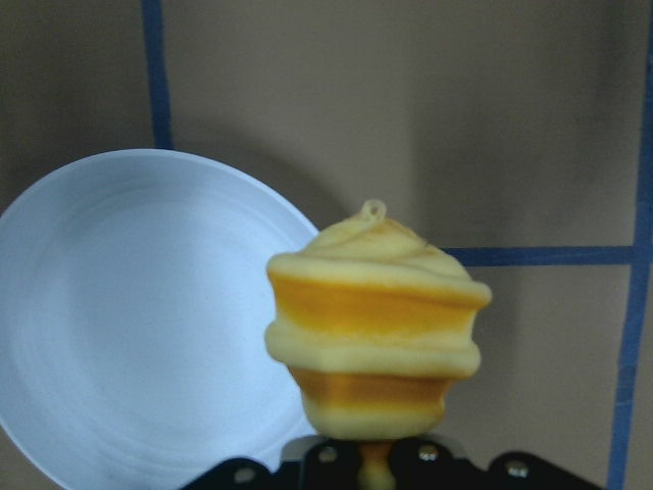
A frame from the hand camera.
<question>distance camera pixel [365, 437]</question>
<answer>around 120 millimetres</answer>
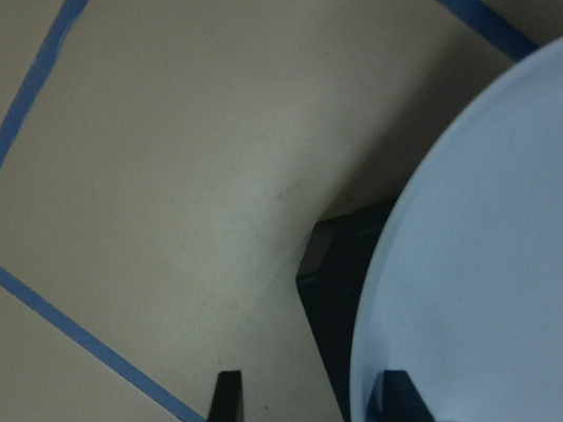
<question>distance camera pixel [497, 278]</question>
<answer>around 174 millimetres</answer>
